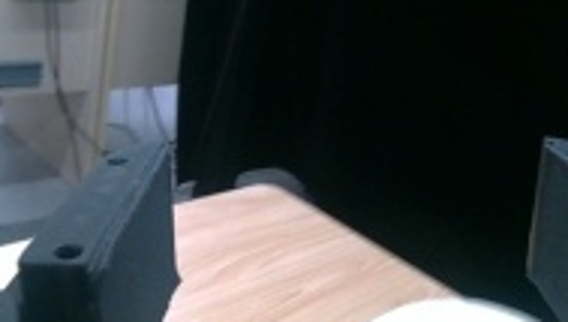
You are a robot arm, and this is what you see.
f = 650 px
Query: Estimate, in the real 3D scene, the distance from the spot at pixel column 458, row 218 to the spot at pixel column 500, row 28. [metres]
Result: about 0.41 meters
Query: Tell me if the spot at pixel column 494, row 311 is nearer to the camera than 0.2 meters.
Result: no
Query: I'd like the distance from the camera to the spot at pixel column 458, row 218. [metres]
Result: about 1.41 meters
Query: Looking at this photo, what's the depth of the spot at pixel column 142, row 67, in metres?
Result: about 1.78 meters
